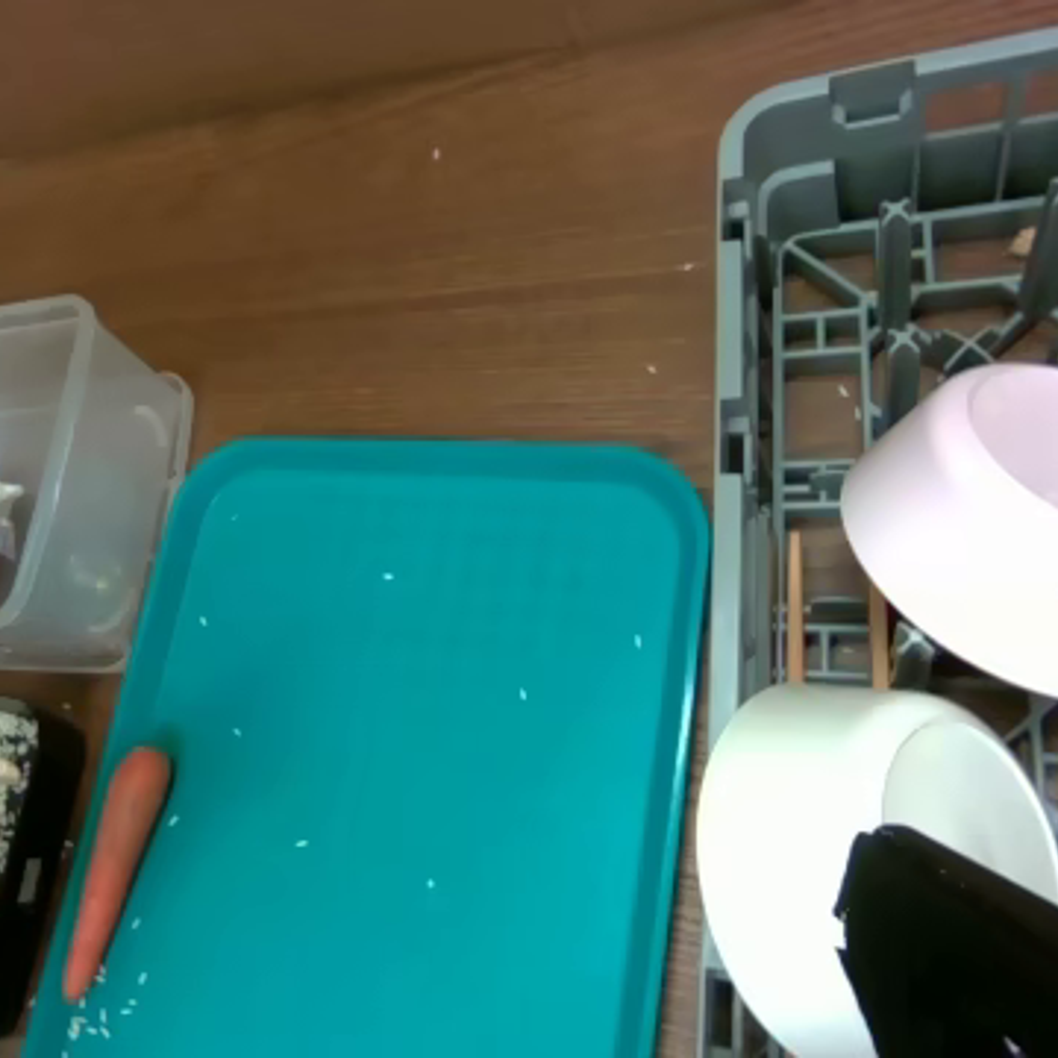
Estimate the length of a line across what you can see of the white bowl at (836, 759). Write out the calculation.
Physical span ~ 10.6 cm
Opposite edges: (718, 948), (993, 736)
Span in pixels = sqrt((993 - 718)**2 + (948 - 736)**2) = 347 px
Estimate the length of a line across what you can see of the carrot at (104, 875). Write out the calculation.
Physical span ~ 12.5 cm
Opposite edges: (65, 983), (152, 749)
Span in pixels = sqrt((152 - 65)**2 + (983 - 749)**2) = 250 px
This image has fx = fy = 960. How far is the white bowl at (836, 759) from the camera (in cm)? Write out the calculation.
Distance = focal length * physical span / span in pixels = 960 * 10.6 / 347 = 29.3 cm
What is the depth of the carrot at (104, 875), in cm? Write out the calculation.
Distance = focal length * physical span / span in pixels = 960 * 12.5 / 250 = 48.0 cm
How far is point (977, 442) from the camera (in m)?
0.283
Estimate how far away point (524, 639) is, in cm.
45.0
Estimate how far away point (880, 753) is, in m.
0.276
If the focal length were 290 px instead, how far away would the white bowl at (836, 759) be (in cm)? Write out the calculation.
Distance = focal length * physical span / span in pixels = 290 * 10.6 / 347 = 8.9 cm
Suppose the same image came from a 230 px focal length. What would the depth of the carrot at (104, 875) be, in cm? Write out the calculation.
Distance = focal length * physical span / span in pixels = 230 * 12.5 / 250 = 11.5 cm
